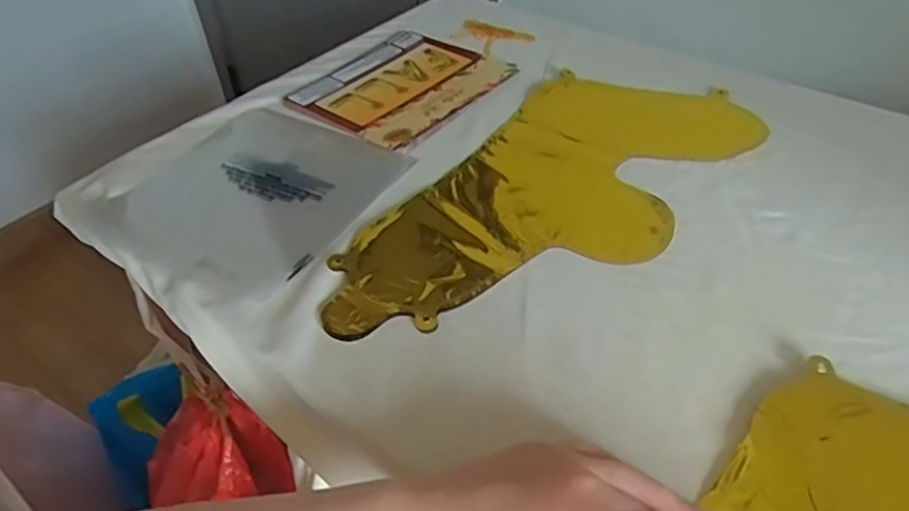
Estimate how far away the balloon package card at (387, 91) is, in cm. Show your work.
Opposite edges: (286, 101), (516, 67)
Real span ~ 24.7 cm
Span in the image = sqrt((516 - 286)**2 + (101 - 67)**2) = 232 px
Focal length ~ 640 px
Distance from the camera = focal length * real span / span in the image = 640 * 24.7 / 232 = 68.1 cm
